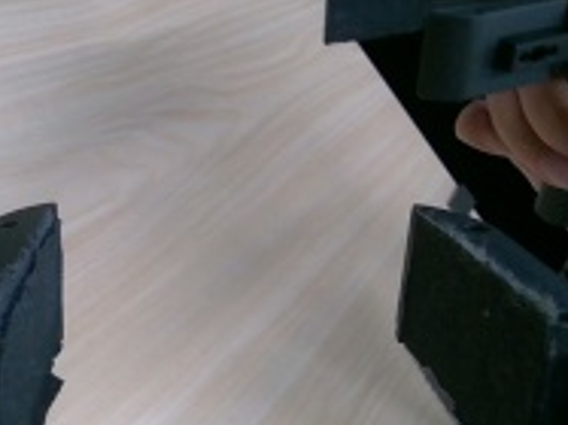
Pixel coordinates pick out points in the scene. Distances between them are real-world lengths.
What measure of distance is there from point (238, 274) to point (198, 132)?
85 mm

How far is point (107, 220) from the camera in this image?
0.29 m

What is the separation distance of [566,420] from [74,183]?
9.70 inches

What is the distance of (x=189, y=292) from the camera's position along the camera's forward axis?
308 mm

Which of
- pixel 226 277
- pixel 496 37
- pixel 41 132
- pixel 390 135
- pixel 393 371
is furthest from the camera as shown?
pixel 390 135

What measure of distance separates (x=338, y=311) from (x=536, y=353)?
0.31m

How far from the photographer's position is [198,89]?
384 mm

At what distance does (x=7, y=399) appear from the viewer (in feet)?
0.23

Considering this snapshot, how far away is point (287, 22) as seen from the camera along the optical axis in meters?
0.50

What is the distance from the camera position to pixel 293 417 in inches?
12.62

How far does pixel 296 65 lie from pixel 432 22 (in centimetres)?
30.4

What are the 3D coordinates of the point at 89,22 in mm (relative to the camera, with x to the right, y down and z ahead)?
(-104, -102, 340)

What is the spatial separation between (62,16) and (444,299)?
0.966ft

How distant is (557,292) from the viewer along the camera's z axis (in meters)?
0.08

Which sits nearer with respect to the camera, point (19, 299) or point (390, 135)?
point (19, 299)

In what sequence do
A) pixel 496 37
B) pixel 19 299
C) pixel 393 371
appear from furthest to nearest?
pixel 393 371
pixel 496 37
pixel 19 299

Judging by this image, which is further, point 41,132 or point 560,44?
point 41,132

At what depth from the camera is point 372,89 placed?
548mm

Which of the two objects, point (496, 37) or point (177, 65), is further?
point (177, 65)

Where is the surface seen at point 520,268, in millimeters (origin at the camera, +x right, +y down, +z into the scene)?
(27, 7, 82)

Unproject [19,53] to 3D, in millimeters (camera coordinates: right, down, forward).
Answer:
(-125, -76, 295)

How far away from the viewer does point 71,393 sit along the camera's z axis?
0.788 ft

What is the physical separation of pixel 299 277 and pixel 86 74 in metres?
0.16
